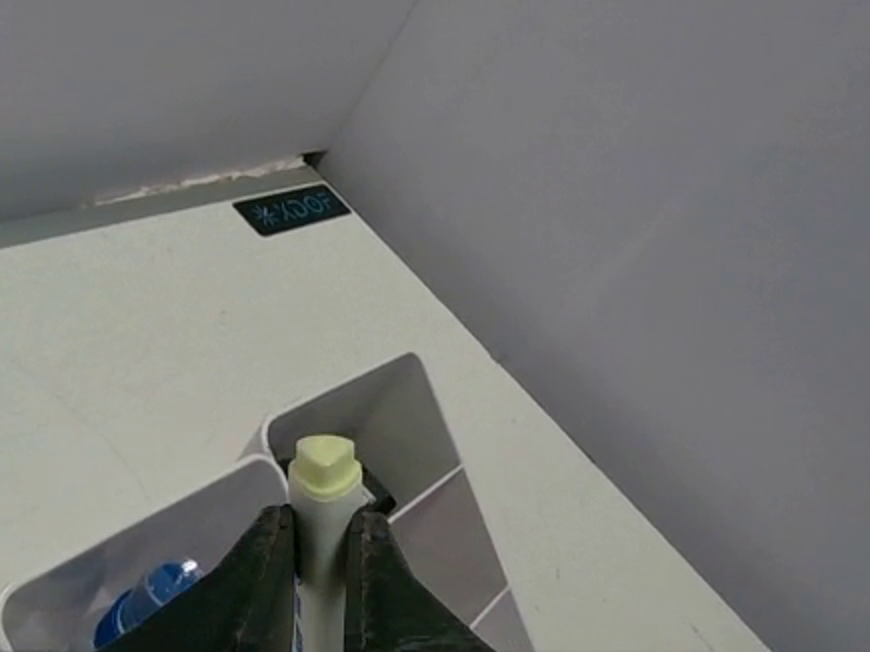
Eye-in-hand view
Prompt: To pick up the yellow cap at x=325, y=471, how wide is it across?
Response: 1.2 centimeters.

